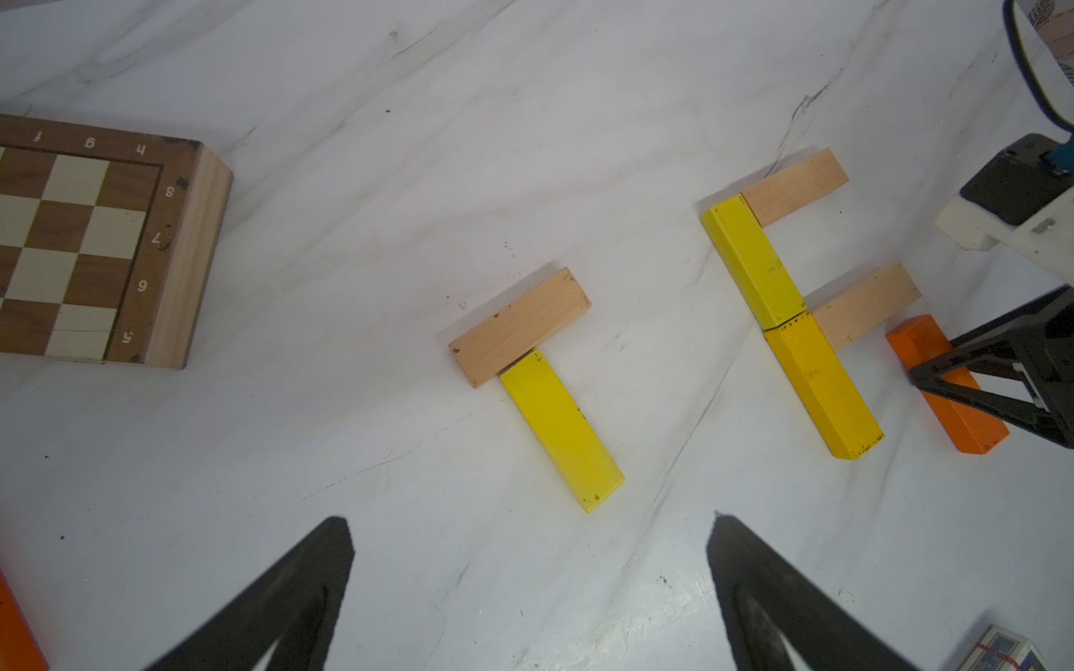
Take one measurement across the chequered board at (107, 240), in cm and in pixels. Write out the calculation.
Physical span ≈ 12.1 cm
Opposite edges: (98, 361), (117, 129)
Apparent span = √((117 − 98)² + (361 − 129)²) = 233 px
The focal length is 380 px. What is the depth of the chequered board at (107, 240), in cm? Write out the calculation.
Depth = focal length × physical span / apparent span = 380 × 12.1 / 233 = 19.7 cm
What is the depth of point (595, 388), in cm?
24.3
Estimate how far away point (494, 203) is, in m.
0.261
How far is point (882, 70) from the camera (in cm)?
33.2
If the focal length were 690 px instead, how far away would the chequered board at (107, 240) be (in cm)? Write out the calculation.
Depth = focal length × physical span / apparent span = 690 × 12.1 / 233 = 35.8 cm
